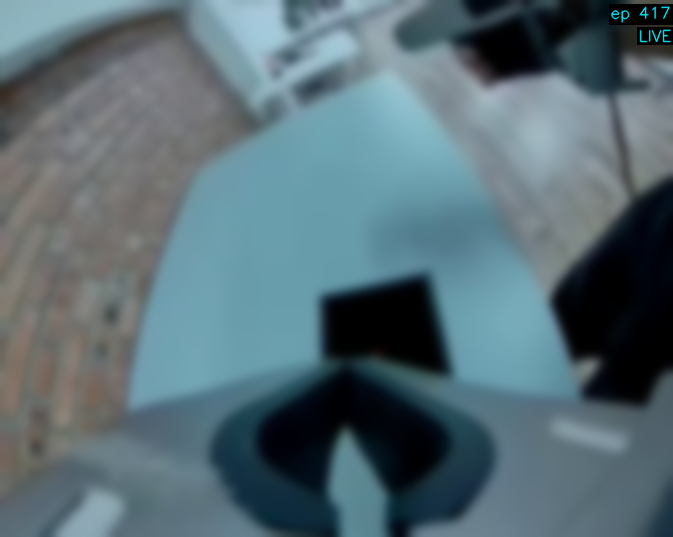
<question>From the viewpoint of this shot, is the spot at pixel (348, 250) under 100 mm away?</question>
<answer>no</answer>
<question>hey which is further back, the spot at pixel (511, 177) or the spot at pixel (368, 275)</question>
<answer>The spot at pixel (511, 177) is more distant.</answer>
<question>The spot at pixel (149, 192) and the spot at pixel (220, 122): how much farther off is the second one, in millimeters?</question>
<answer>Just about 371 mm.</answer>
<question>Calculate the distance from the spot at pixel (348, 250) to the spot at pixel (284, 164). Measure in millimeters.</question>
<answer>Straight line: 308 mm.</answer>
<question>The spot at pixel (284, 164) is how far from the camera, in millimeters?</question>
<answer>Somewhere near 505 mm.</answer>
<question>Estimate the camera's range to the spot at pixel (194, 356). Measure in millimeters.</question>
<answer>Roughly 372 mm from the viewpoint.</answer>
